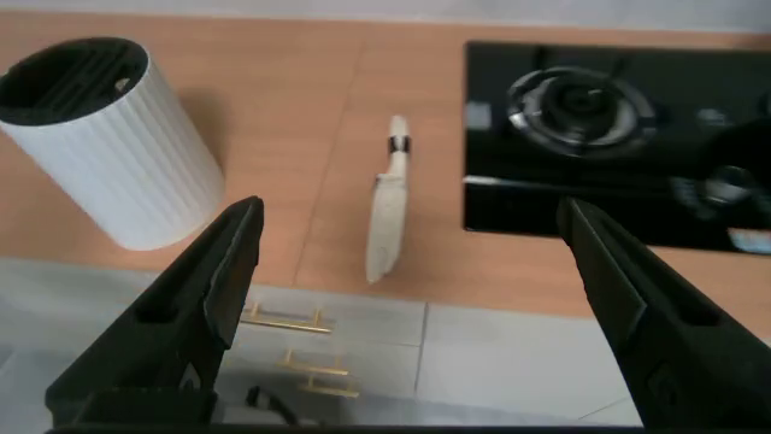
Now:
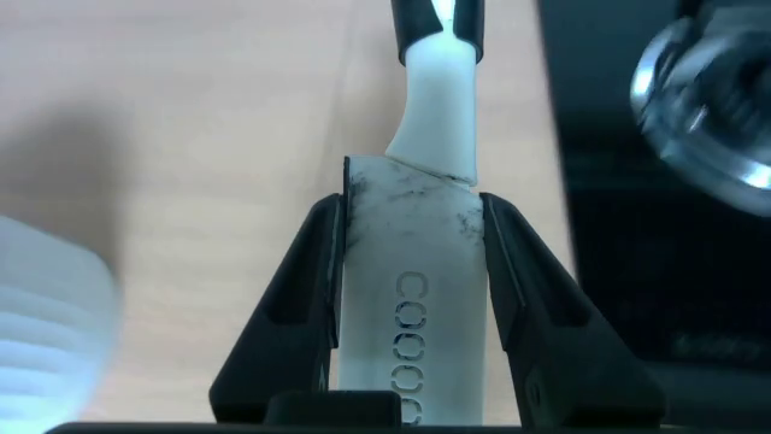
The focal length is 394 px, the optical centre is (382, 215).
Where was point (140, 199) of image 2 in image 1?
[237, 136]
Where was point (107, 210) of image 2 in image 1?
[218, 140]
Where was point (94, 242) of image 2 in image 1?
[212, 155]
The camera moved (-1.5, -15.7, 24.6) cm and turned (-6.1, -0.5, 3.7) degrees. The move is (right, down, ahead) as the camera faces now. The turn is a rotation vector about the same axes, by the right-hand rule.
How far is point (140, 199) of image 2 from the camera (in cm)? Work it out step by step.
In image 1: (237, 136)
Lens distortion: small
Corrected for the turn = (237, 136) rotated by (6.1, 0.5, -3.7) degrees = (231, 101)
Shift in y = 101 − 199 = -98 px
Pixels from centre = 101 − 215 = -114 px
Depth = (focal length × move down − pixels from centre × move ahead) / shift = (394 × (-15.7) − (-114) × 24.6) / (-98) = (-6185.8 − (-2804.4)) / (-98) = -3381.4 / (-98) = 34.5 cm
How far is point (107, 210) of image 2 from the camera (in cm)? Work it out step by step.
In image 1: (218, 140)
Lens distortion: small
Corrected for the turn = (218, 140) rotated by (6.1, 0.5, -3.7) degrees = (212, 107)
Shift in x = 212 − 107 = 105 px
Pixels from centre = 212 − 382 = -170 px
Depth = (focal length × move right − pixels from centre × move ahead) / shift = (394 × (-1.5) − (-170) × 24.6) / 105 = (-591 − (-4182)) / 105 = 3591 / 105 = 34.2 cm
